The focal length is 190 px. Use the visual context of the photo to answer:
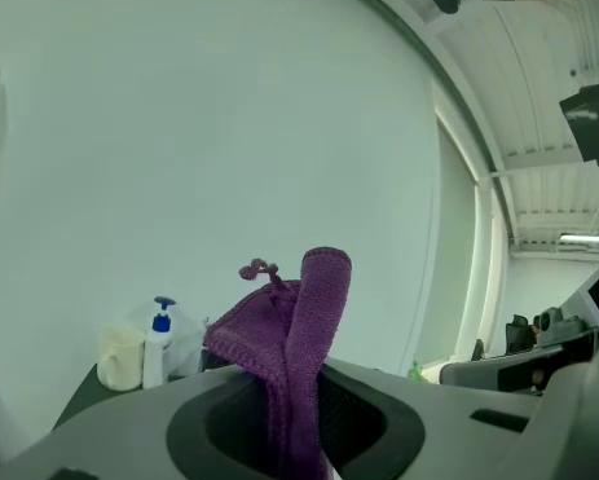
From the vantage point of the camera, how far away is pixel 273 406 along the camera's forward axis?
7.4cm

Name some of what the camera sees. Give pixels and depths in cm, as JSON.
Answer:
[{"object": "cloth", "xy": [298, 344], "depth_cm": 8.4}]

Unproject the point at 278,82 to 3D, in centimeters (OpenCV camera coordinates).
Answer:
(-4.9, -44.0, 46.8)

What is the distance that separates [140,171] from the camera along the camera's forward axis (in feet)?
1.00

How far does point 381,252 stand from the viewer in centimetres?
64.1

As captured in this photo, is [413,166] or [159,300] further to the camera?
[413,166]

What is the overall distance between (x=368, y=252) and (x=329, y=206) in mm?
203

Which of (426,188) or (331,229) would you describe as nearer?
(331,229)

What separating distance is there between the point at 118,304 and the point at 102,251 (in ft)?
0.35

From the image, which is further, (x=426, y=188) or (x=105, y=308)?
(x=426, y=188)

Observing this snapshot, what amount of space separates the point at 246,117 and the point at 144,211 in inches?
12.31

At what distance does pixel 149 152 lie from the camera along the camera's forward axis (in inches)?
12.34

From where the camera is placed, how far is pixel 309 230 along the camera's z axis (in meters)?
0.50

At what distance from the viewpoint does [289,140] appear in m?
0.48

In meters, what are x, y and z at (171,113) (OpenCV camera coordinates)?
(-0.265, -0.280, 0.334)

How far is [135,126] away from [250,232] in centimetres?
33.8

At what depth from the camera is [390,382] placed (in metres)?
0.07

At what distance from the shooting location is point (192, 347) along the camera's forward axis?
34.0 cm
